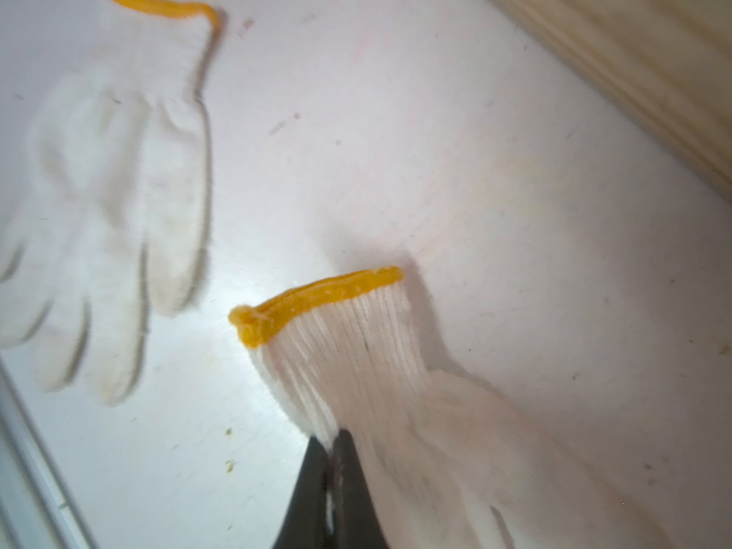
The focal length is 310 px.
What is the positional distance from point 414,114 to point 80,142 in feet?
0.60

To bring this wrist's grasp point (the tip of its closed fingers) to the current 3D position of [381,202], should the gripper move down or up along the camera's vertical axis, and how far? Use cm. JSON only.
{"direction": "up", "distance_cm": 8.2}

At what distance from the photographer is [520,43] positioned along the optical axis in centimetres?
14.2

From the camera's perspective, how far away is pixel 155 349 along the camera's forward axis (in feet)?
0.51

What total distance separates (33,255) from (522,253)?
263 mm

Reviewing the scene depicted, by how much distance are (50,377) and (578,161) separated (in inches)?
11.39

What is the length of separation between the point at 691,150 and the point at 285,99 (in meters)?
0.17

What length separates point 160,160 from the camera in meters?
0.15

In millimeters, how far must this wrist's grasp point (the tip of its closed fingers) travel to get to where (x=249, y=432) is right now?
75

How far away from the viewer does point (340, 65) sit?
0.15 metres

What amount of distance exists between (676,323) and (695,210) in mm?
41

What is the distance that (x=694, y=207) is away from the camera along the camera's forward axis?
0.13 m

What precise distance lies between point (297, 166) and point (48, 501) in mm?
229

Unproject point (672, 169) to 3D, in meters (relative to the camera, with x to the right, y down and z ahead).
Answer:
(0.119, -0.038, 0.134)

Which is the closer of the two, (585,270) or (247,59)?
(585,270)

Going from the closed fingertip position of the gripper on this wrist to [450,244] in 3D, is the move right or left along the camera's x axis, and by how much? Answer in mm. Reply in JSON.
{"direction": "right", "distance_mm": 46}

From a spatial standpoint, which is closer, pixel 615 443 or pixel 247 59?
pixel 615 443

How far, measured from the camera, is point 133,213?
154 mm

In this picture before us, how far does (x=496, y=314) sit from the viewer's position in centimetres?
13.7

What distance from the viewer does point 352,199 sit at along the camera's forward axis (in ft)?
0.48

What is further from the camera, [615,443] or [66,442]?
[66,442]

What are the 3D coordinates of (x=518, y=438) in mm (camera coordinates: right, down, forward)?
(60, 62, 131)

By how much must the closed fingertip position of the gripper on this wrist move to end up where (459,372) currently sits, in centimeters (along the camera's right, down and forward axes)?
(4.9, -1.1, 4.3)

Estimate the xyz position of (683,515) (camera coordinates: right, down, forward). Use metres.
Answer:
(0.117, 0.083, 0.128)

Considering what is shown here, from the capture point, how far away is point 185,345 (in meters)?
0.15
